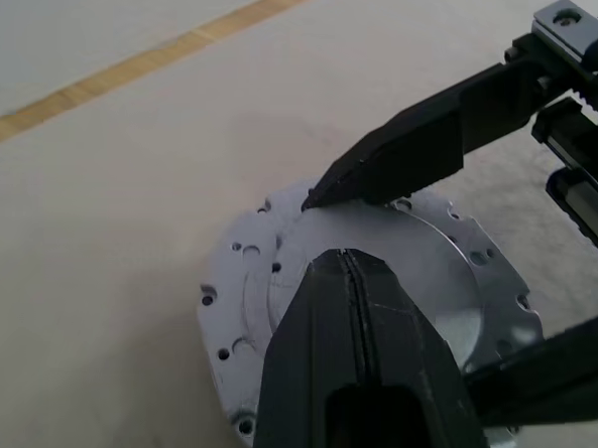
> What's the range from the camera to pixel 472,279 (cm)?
11.2
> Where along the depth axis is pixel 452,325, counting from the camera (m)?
0.101
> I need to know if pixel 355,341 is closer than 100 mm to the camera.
yes
